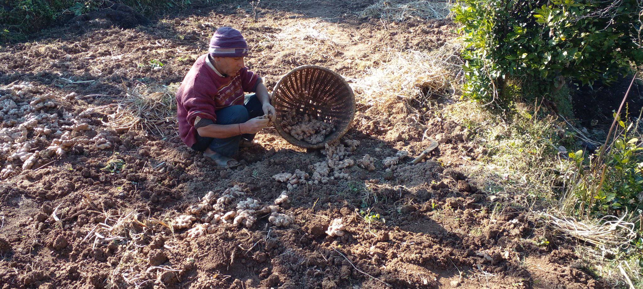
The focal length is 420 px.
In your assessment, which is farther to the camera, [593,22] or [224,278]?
[593,22]

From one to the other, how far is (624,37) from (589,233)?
5.02 ft

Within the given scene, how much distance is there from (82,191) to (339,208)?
2.00 metres

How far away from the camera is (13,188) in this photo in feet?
10.6

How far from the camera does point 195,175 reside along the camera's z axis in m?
3.46

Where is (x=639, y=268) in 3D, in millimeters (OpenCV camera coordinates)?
(1879, 733, 2461)

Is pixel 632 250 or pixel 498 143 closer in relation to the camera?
pixel 632 250

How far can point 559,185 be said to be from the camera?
3207 millimetres

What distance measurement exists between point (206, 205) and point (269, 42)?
12.5ft

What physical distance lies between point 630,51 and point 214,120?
3.23 meters

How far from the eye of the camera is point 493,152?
3.63m

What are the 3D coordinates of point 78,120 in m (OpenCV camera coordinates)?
(-2.34, -0.23, 4.01)

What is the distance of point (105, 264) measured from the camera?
104 inches

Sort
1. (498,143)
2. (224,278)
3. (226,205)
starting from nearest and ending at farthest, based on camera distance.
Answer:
(224,278) < (226,205) < (498,143)

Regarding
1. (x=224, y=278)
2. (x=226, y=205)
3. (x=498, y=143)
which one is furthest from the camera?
(x=498, y=143)

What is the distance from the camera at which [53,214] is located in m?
2.97

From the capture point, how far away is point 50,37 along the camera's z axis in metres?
6.24

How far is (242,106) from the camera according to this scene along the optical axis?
11.8 feet

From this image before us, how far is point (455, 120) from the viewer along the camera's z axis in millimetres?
4078

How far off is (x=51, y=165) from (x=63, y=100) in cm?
119

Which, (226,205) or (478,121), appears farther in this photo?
(478,121)

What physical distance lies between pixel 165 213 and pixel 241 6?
606cm

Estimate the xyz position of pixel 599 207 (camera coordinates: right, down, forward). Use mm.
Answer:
(1891, 426, 2834)
